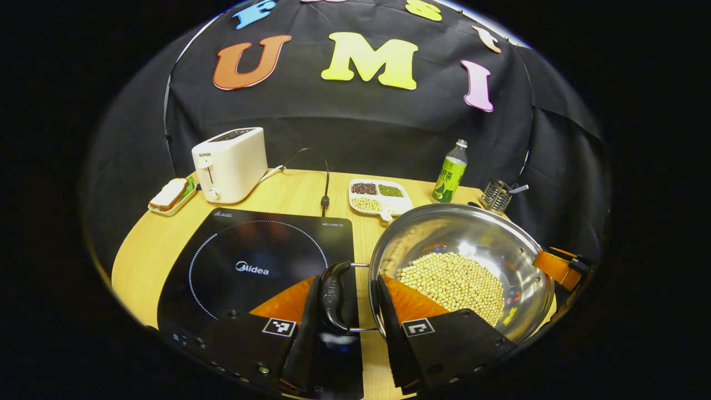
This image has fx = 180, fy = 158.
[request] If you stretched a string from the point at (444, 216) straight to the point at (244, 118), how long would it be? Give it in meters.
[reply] 0.670
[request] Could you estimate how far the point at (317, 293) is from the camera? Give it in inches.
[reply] 4.4
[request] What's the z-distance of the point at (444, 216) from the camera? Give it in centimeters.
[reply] 21.4
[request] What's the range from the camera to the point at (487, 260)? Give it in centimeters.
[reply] 19.1
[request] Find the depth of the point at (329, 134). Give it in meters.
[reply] 0.556
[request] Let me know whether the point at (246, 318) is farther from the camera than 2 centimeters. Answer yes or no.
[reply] Yes.
